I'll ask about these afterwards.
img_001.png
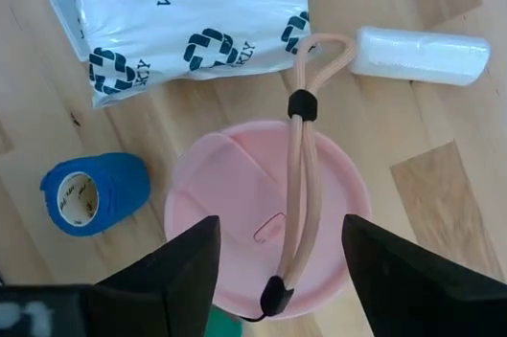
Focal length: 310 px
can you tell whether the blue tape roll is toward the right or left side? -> left
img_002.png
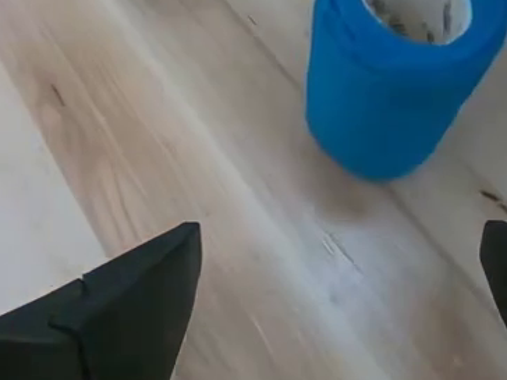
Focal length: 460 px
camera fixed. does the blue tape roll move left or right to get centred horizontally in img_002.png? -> left
